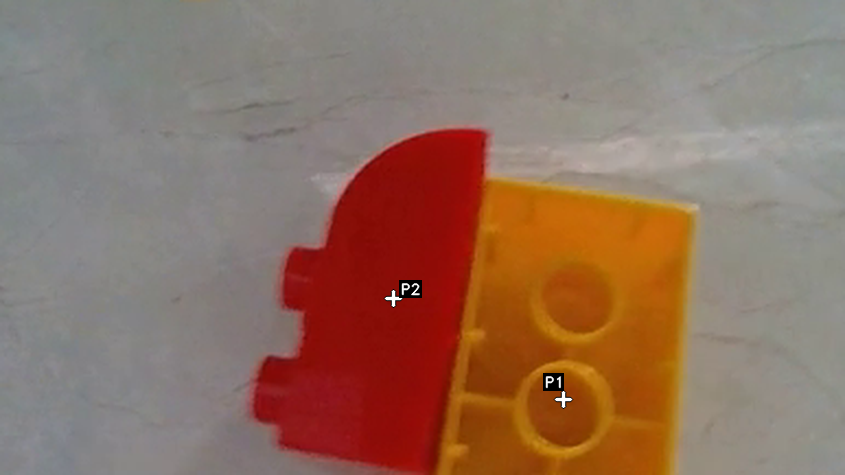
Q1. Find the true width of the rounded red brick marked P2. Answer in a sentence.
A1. I'd say 0.025 m.

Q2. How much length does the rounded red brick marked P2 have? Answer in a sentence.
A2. I'd guess 0.043 m.

